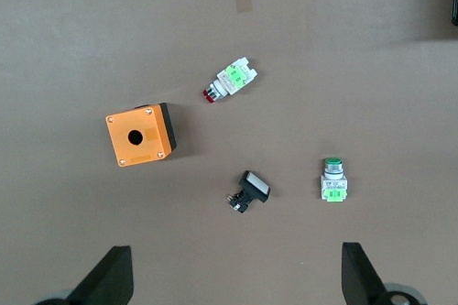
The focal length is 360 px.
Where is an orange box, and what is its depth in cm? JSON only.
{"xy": [140, 131], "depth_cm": 50.0}
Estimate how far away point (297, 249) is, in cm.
59.4
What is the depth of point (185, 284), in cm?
61.1
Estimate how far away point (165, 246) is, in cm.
60.0
